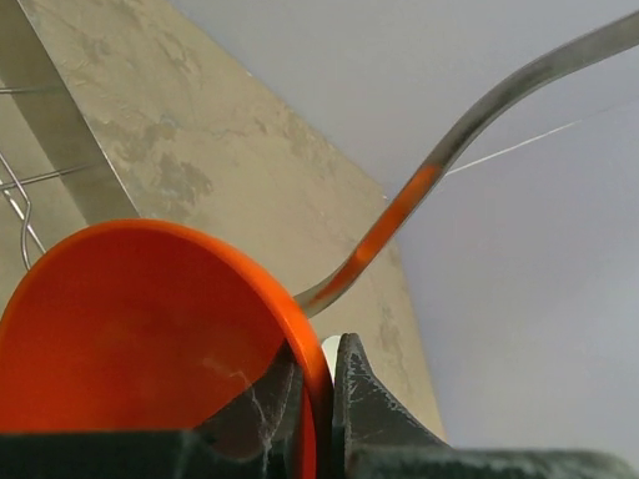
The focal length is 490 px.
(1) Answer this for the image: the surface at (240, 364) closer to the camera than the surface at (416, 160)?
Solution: yes
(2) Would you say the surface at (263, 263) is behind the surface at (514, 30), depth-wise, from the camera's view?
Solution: no
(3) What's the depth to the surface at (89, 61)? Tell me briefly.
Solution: Close to 34.9 centimeters.
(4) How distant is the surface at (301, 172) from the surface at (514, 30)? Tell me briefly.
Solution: I'd say 32.0 centimeters.
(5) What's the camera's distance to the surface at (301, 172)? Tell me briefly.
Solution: 60.7 centimeters, roughly.
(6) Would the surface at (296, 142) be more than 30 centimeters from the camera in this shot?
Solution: yes
